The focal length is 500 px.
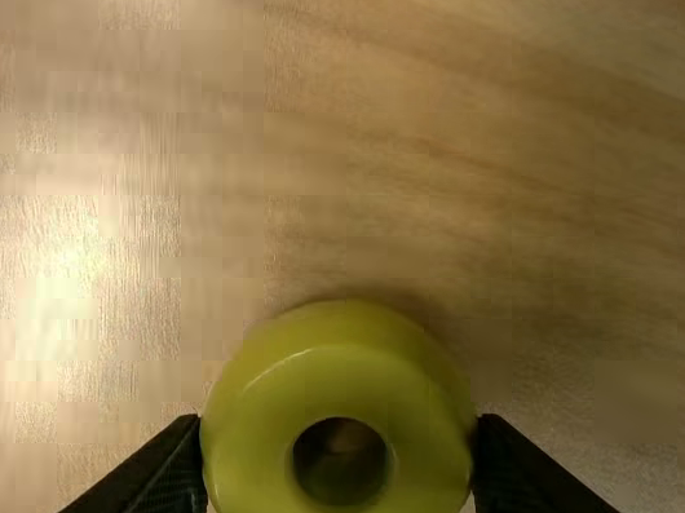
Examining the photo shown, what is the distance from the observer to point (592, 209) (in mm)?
96

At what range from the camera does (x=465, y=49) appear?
90 millimetres

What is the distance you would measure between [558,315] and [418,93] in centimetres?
5.2

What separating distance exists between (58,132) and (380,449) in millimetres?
82

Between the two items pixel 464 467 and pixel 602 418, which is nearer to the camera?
pixel 464 467

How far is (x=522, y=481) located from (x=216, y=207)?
67mm

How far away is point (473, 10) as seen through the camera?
89 millimetres

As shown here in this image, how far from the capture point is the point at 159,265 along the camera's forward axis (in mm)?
94

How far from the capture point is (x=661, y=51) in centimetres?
9.2

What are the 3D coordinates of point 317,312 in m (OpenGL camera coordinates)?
(-0.004, -0.010, -0.087)

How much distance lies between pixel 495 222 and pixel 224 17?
62mm

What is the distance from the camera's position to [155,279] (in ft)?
0.309

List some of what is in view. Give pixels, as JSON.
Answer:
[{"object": "yellow ring", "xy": [340, 388]}]

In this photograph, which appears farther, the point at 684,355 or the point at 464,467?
the point at 684,355

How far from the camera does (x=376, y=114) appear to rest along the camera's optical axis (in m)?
0.091

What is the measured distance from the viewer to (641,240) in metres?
0.098

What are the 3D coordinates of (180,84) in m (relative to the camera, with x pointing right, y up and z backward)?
(-0.029, 0.030, -0.088)
